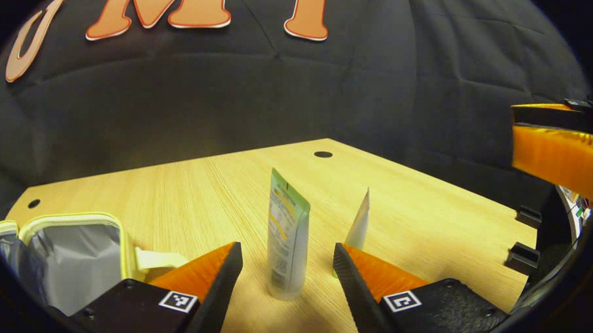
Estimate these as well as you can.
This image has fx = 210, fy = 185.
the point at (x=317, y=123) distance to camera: 0.684m.
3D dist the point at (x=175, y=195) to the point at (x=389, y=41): 0.901m.
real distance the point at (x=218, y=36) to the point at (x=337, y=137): 0.548m.
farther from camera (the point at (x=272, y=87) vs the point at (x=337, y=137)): The point at (x=337, y=137).
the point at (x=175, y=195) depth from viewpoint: 0.343m.
